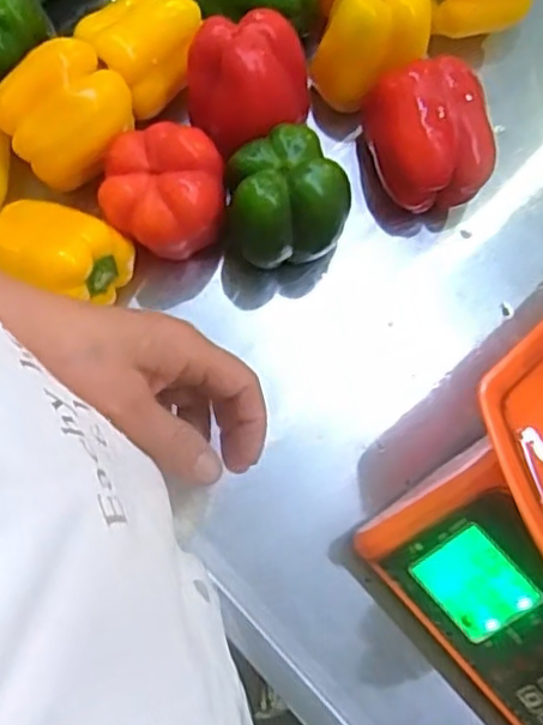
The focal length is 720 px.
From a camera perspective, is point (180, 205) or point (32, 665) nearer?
point (32, 665)

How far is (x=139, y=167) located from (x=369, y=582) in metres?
0.308

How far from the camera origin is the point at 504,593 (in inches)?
17.14

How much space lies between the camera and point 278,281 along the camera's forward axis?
1.717ft

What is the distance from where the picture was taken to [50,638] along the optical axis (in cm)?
17.8

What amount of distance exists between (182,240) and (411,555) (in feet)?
0.809

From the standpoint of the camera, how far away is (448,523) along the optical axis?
43.5cm

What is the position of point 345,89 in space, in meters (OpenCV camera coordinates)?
(0.053, -0.196, 0.517)

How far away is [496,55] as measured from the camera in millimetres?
605

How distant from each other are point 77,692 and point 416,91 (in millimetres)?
422

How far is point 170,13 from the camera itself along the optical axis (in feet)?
1.613

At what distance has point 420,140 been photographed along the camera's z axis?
1.569ft

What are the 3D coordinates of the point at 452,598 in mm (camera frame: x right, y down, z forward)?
(109, 142, 448)

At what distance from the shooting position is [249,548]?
48.6 cm

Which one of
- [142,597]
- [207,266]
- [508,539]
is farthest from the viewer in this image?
[207,266]

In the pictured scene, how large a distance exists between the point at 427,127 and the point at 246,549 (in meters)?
0.303

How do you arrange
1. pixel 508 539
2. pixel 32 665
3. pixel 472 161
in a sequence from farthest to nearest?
1. pixel 472 161
2. pixel 508 539
3. pixel 32 665

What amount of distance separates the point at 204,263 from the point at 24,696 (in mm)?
394

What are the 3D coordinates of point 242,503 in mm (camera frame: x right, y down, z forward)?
(-20, 96, 495)

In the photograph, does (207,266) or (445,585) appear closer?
(445,585)

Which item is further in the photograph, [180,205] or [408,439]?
[408,439]

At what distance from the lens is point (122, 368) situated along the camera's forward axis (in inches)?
12.92
